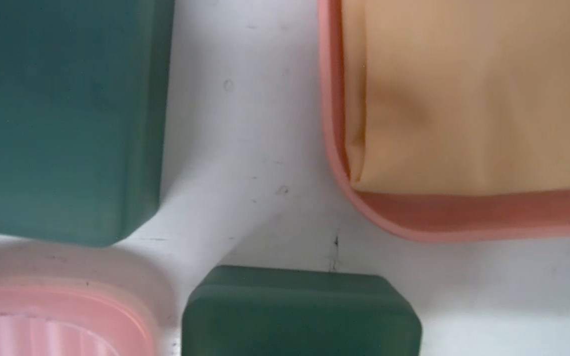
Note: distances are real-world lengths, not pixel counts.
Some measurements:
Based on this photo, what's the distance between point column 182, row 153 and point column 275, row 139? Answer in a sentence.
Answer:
Taking depth into account, point column 182, row 153 and point column 275, row 139 are 3.1 cm apart.
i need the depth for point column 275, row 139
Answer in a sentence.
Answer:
From the look of it, point column 275, row 139 is 11.2 cm from the camera.
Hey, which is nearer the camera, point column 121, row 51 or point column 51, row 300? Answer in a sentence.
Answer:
Of the two, point column 121, row 51 and point column 51, row 300, the one nearest the camera is point column 121, row 51.
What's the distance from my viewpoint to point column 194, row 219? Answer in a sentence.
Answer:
From where the picture was taken, point column 194, row 219 is about 11.4 cm away.
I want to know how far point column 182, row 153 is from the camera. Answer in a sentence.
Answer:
Along the camera's viewing axis, point column 182, row 153 is 11.2 cm out.
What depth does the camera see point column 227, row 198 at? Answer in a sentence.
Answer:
Along the camera's viewing axis, point column 227, row 198 is 11.4 cm out.
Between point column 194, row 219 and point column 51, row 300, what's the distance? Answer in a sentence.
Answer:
The straight-line distance between point column 194, row 219 and point column 51, row 300 is 5.0 cm.
